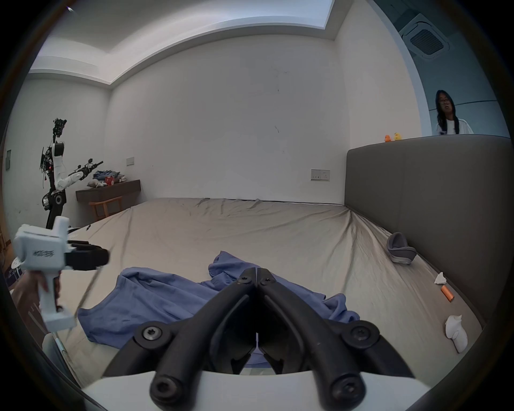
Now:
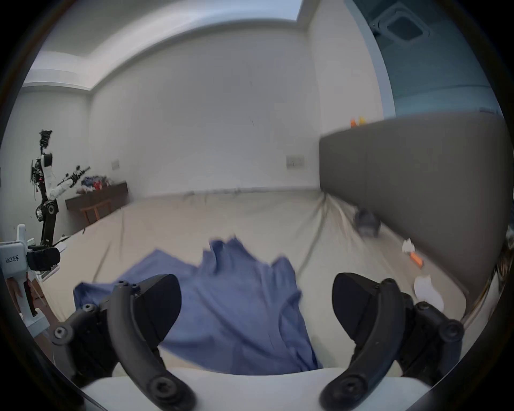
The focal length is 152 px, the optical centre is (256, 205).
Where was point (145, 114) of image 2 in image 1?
[165, 112]
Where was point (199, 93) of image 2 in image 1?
[223, 95]
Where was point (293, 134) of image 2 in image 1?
[319, 145]
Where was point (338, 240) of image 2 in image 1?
[372, 270]
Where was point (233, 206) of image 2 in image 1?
[252, 218]
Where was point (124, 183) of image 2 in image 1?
[138, 181]
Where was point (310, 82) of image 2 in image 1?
[339, 92]
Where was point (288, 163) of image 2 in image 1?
[313, 177]
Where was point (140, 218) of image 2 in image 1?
[149, 220]
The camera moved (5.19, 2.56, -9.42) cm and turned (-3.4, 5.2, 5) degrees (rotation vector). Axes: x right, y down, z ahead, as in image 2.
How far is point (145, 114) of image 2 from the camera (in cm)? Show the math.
In image 1: (165, 112)
Lens distortion: too large to triangulate
Depth by eye ≈ 120.3 cm
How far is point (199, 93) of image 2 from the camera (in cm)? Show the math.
In image 1: (223, 95)
Lens distortion: too large to triangulate
Depth by eye ≈ 117.1 cm
